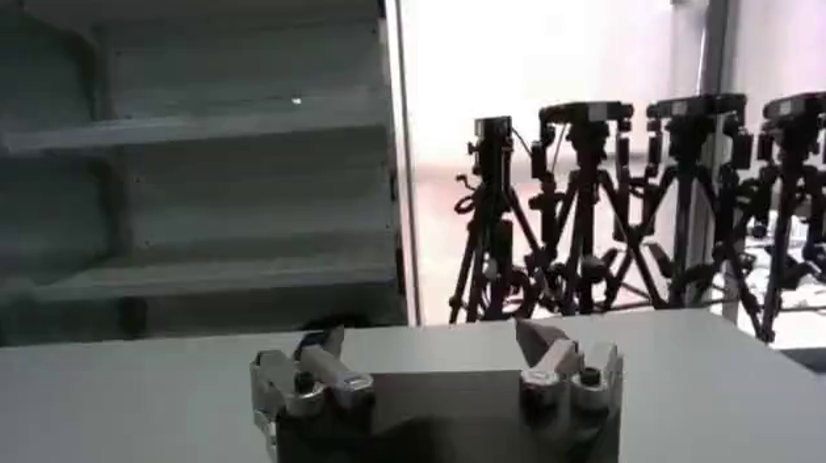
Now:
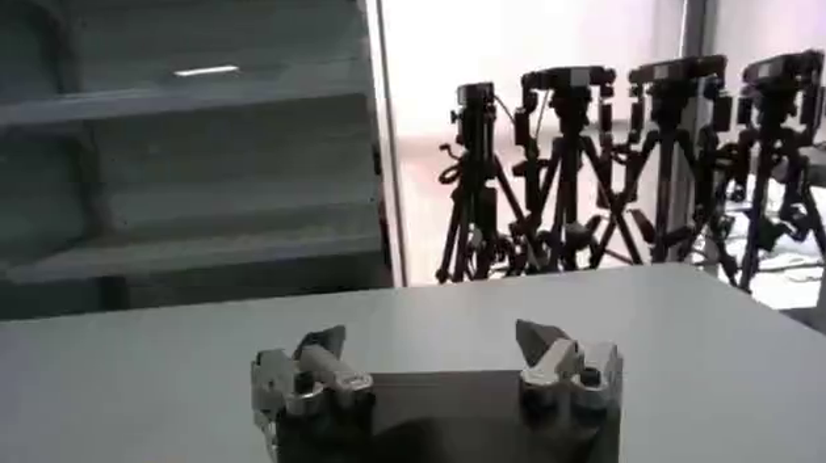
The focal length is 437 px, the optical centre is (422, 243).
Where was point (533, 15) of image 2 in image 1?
[551, 50]
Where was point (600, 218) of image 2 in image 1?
[617, 251]
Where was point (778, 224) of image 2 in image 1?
[801, 264]
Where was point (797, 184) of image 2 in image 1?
[821, 223]
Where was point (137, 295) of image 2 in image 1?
[153, 318]
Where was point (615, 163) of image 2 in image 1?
[632, 196]
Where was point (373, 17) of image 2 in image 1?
[394, 50]
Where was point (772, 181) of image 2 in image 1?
[795, 219]
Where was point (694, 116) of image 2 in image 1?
[713, 152]
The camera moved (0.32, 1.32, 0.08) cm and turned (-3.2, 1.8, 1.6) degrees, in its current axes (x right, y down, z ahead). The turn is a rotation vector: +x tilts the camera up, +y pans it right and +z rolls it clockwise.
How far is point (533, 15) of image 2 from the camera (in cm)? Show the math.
Same point in image 1: (551, 50)
Lens distortion: small
Without the rotation = (551, 50) rotated by (3.2, -1.8, -1.6) degrees = (534, 18)
Parallax in y = 18 − 15 = 3 px, too small to triangulate
Depth ≈ 145.4 cm
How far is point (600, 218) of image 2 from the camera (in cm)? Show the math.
Same point in image 1: (617, 251)
Lens distortion: small
Without the rotation = (617, 251) rotated by (3.2, -1.8, -1.6) degrees = (601, 221)
Parallax in y = 221 − 218 = 3 px, too small to triangulate
Depth ≈ 131.1 cm
